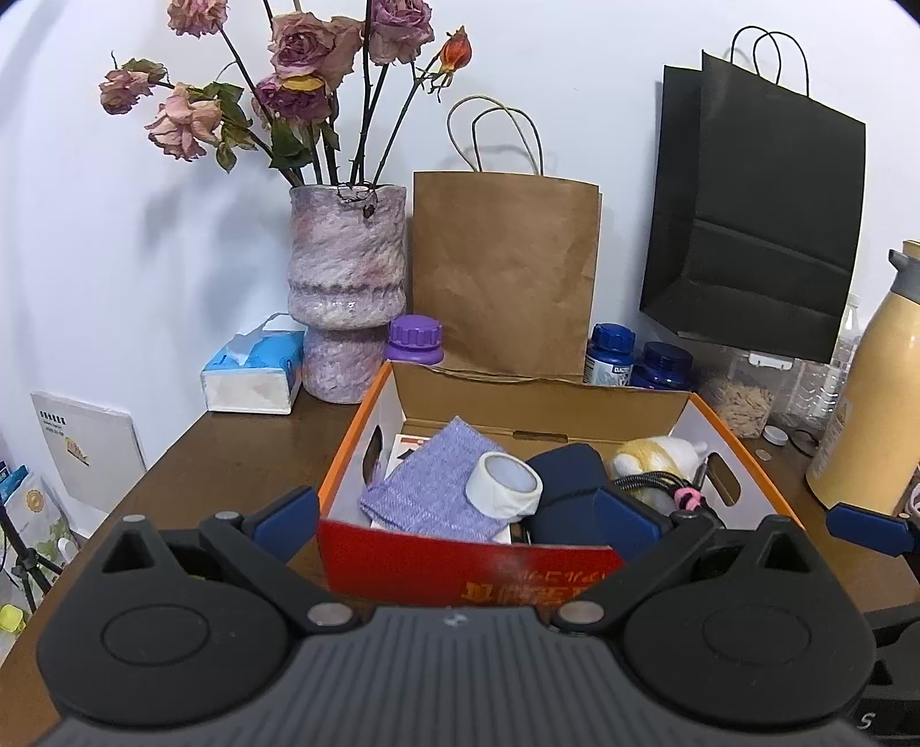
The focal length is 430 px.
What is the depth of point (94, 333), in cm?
58.5
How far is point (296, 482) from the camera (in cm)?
34.7
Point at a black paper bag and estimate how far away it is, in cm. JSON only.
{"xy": [762, 172], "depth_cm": 33.5}
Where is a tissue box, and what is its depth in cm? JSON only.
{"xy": [263, 382], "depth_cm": 42.2}
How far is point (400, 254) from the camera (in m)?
0.44
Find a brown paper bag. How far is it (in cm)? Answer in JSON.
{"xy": [503, 247], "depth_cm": 43.1}
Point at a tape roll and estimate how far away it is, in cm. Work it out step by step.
Pixel: (503, 486)
Edge pixels: (471, 473), (537, 502)
Size in pixels = sqrt((537 - 471)^2 + (502 - 473)^2) = 72 px
Physical size: about 5.0 cm
Distance from the camera = focal length * physical size / size in pixels = 430 * 5.0 / 72 = 29.9 cm
